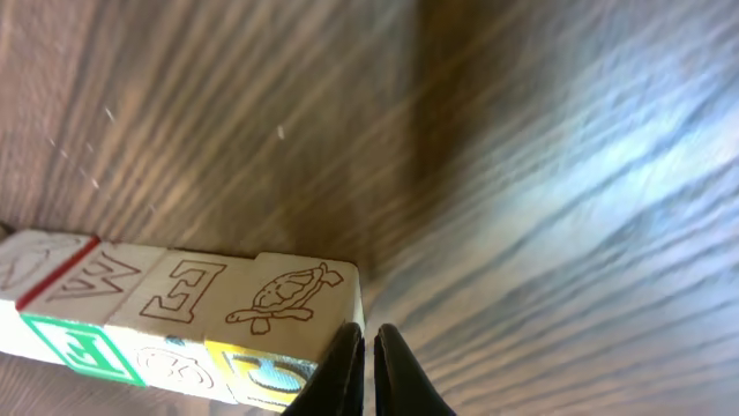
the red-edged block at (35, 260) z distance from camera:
12.1cm
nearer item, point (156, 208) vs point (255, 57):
Point (255, 57)
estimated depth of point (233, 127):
8.7cm
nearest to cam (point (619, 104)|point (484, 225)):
Point (619, 104)
